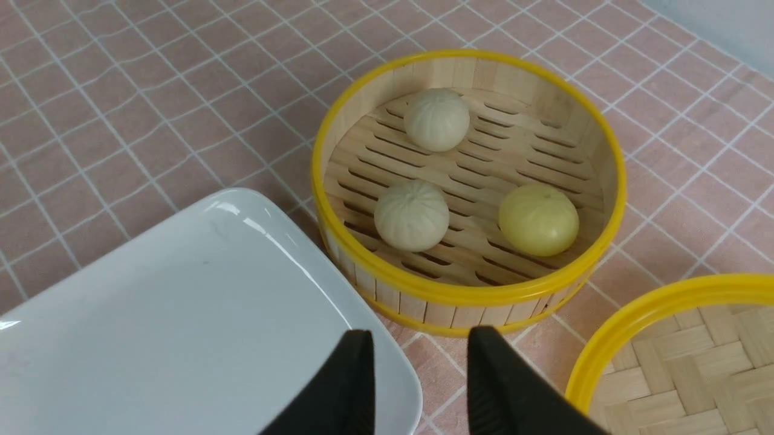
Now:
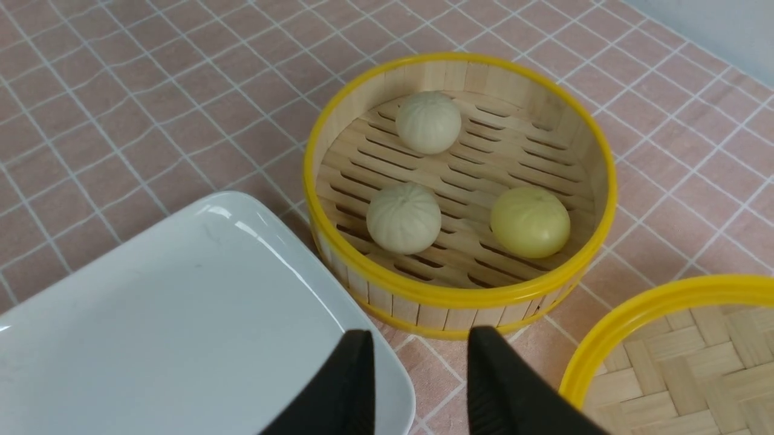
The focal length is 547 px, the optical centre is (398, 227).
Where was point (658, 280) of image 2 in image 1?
[667, 278]
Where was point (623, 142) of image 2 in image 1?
[632, 140]
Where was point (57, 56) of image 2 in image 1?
[67, 52]
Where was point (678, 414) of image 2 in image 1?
[686, 414]
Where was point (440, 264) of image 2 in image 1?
[448, 262]
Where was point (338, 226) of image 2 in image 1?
[346, 223]
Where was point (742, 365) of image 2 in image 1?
[751, 364]
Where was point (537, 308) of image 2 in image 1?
[545, 306]
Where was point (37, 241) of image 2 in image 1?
[47, 237]
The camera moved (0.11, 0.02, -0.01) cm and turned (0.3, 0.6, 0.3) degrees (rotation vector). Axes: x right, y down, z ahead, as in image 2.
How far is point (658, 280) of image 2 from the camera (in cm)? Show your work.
In image 1: (667, 278)
Lens distortion: small
With the camera's turn undone = (667, 278) rotated by (-0.3, -0.6, -0.3) degrees = (660, 279)
Parallax in x = 660 − 658 = 2 px, too small to triangulate
Depth by eye ≈ 42.0 cm
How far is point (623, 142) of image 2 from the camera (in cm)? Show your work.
In image 1: (632, 140)
Lens distortion: small
With the camera's turn undone = (632, 140) rotated by (-0.3, -0.6, -0.3) degrees = (625, 142)
Parallax in x = 625 − 623 = 2 px, too small to triangulate
Depth by eye ≈ 49.7 cm
